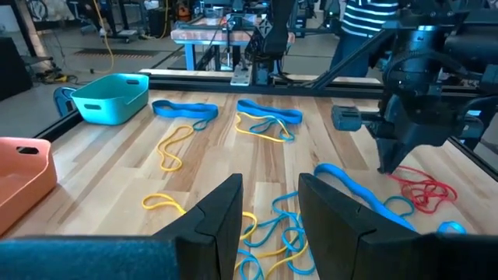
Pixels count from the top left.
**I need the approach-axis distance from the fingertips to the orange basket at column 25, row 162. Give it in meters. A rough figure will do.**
Around 0.22 m.

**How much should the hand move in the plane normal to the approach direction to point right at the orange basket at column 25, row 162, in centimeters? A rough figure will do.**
33 cm left, 9 cm down.

